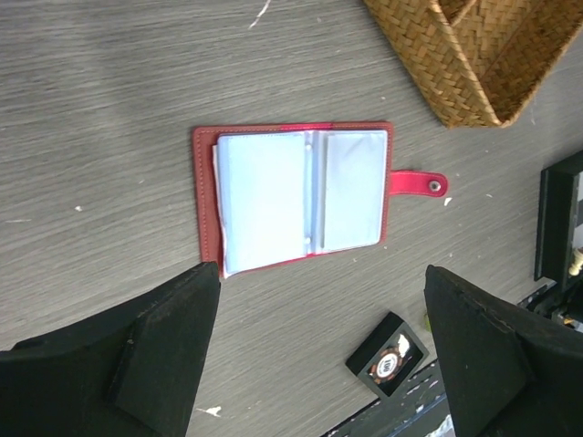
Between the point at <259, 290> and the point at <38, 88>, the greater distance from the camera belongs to the point at <259, 290>.
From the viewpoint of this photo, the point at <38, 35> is 206 millimeters away.
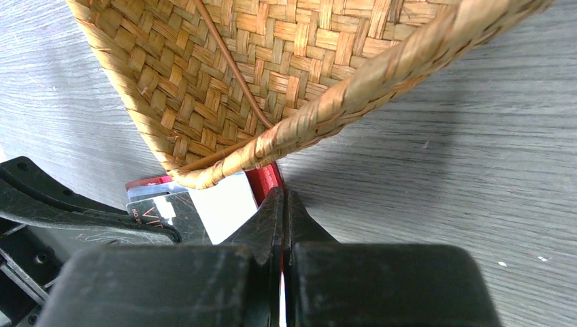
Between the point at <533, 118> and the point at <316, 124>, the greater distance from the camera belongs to the point at <533, 118>.
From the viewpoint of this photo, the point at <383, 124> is 113 millimeters away.
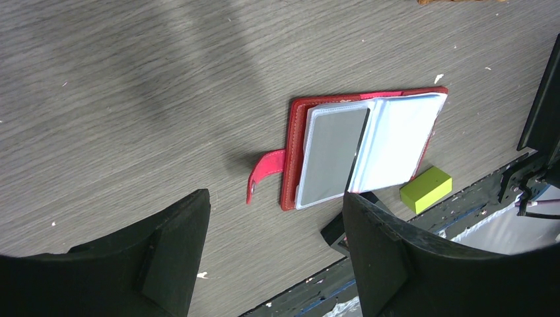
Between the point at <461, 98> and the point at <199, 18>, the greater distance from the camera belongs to the point at <461, 98>.
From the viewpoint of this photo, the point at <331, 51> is 197 millimeters away.
